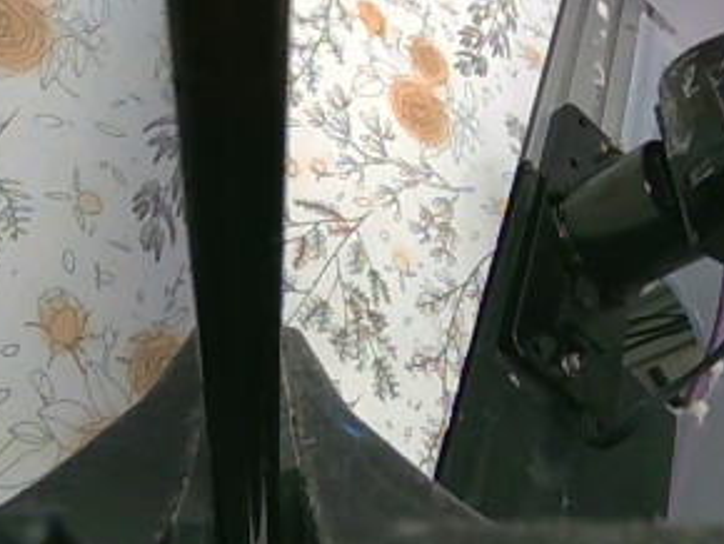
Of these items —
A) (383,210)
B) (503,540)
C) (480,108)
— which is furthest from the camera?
(480,108)

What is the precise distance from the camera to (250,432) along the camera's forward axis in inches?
3.18

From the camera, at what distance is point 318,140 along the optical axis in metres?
0.428

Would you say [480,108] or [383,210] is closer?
[383,210]

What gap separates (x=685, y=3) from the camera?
74.0cm

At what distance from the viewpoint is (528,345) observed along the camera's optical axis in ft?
1.488

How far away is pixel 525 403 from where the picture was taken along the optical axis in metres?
0.444

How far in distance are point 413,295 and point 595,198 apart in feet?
0.399

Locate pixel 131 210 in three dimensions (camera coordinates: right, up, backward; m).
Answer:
(-0.083, 0.022, -0.344)

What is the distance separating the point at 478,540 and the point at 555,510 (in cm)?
40.9

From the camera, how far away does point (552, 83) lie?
594mm

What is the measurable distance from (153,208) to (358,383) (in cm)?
10.4

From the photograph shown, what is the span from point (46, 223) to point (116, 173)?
3.8 centimetres

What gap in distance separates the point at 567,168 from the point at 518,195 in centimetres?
5.0

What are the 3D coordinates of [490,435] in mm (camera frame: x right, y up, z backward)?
(53, -68, -421)

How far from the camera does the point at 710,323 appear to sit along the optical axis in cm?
58.9

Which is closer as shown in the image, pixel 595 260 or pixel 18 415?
pixel 18 415

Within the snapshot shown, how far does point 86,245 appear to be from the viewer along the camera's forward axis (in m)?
0.325

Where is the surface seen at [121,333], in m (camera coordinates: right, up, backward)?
(-0.080, -0.020, -0.320)

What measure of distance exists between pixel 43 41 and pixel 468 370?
22.1 centimetres

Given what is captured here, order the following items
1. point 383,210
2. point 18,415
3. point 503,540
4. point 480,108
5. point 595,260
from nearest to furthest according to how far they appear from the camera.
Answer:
point 503,540 < point 18,415 < point 383,210 < point 595,260 < point 480,108

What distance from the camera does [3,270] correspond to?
300 mm

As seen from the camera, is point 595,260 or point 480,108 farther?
point 480,108
